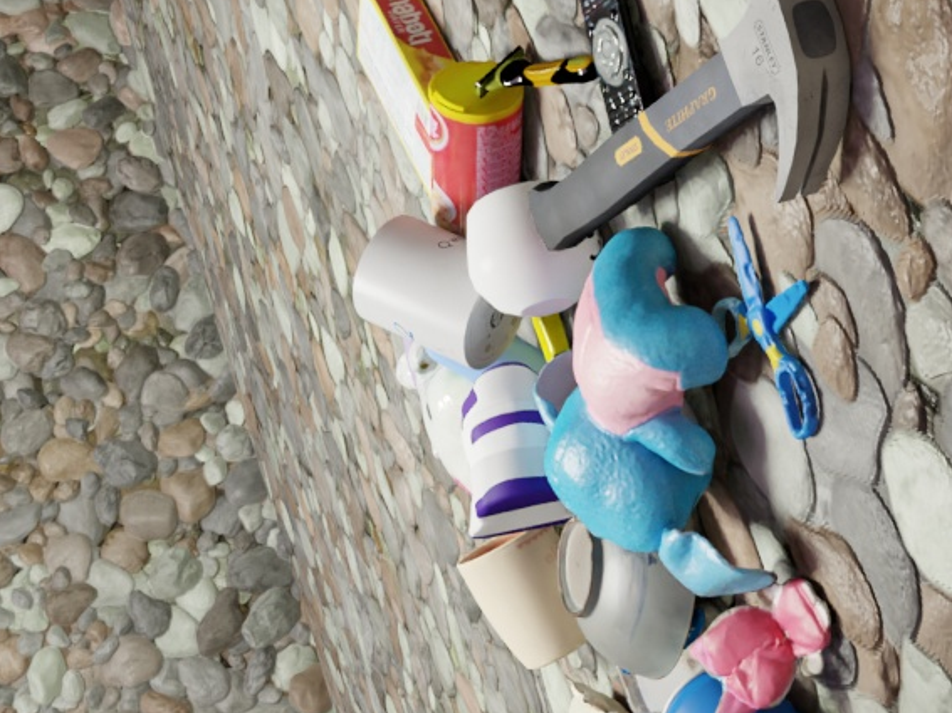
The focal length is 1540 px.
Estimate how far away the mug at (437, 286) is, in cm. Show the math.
Edges: (360, 254), (517, 332)
Real size parallel to the image plane ≈ 12.7 cm
Apparent size = √((517 - 360)² + (332 - 254)²) = 175 px
Depth = focal length × real size / apparent size = 1540 × 12.7 / 175 = 111.8 cm
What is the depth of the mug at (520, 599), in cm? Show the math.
Edges: (505, 537), (538, 670)
Real size parallel to the image plane ≈ 11.3 cm
Apparent size = √((538 - 505)² + (670 - 537)²) = 137 px
Depth = focal length × real size / apparent size = 1540 × 11.3 / 137 = 127.0 cm
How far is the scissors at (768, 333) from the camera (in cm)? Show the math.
Edges: (730, 216), (806, 440)
Real size parallel to the image plane ≈ 12.8 cm
Apparent size = √((806 - 730)² + (440 - 216)²) = 237 px
Depth = focal length × real size / apparent size = 1540 × 12.8 / 237 = 83.2 cm
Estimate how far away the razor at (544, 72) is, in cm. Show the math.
Edges: (475, 82), (596, 65)
Real size parallel to the image plane ≈ 7.9 cm
Apparent size = √((596 - 475)² + (82 - 65)²) = 122 px
Depth = focal length × real size / apparent size = 1540 × 7.9 / 122 = 99.7 cm
